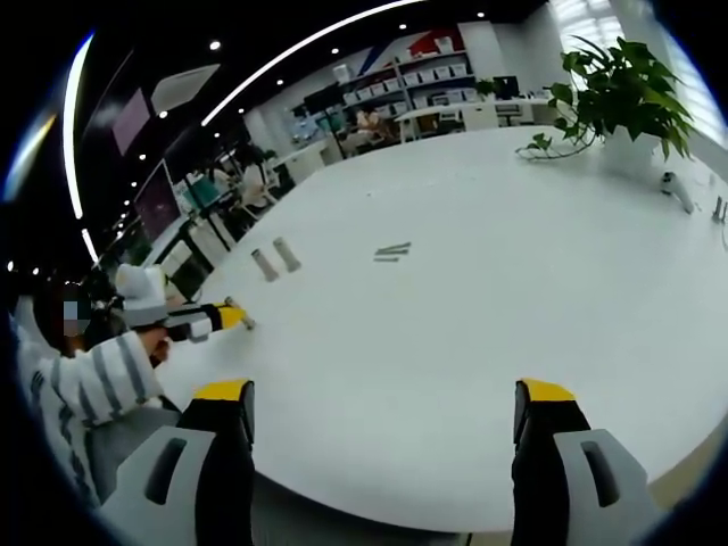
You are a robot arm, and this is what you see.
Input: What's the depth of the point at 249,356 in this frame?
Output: Approx. 29.4 cm.
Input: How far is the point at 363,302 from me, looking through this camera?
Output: Approx. 30.0 cm.
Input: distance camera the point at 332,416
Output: Approx. 19.7 cm.
